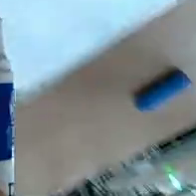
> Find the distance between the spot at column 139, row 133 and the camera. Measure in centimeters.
116.2 cm.
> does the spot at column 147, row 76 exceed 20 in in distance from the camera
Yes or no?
Yes.
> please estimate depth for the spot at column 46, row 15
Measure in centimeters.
41.4 cm.
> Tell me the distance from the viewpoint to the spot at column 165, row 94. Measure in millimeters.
810 mm.
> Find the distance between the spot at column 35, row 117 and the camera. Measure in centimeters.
68.5 cm.
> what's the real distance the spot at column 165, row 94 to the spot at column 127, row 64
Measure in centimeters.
18.4 cm.
